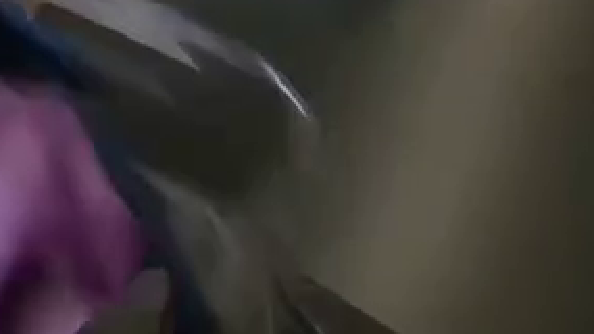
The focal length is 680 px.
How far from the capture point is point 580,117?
1.060ft

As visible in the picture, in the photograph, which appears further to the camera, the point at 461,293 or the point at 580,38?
the point at 580,38

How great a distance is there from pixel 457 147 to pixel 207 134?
10.8 centimetres

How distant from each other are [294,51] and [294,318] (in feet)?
0.787

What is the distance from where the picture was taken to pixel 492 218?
301mm

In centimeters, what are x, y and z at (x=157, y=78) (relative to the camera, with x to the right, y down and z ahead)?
(-6.4, -4.0, 30.4)

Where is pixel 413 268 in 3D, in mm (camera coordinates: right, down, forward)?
(46, 41, 289)

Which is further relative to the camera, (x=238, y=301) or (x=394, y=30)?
(x=394, y=30)

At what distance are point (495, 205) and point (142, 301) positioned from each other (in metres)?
0.237

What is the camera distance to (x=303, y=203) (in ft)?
0.958

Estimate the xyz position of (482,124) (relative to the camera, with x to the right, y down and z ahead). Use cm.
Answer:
(7.9, -1.8, 31.6)

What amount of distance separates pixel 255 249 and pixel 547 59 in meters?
0.160

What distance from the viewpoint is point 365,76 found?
317mm

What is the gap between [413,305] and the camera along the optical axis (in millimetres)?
283

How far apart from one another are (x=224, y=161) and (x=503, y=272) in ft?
0.402

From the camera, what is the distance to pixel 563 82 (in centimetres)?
32.8

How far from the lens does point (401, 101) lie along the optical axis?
0.315 metres

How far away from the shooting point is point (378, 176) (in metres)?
0.301

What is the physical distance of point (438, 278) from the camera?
0.947 ft

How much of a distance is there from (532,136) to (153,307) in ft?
0.857
